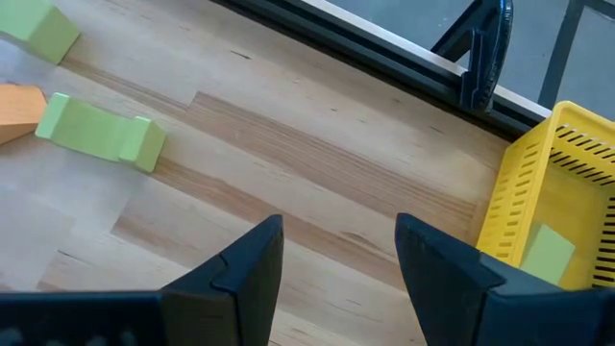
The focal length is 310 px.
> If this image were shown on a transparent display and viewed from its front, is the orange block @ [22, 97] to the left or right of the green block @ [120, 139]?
Left
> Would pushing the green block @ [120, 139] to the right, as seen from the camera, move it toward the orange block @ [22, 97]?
No
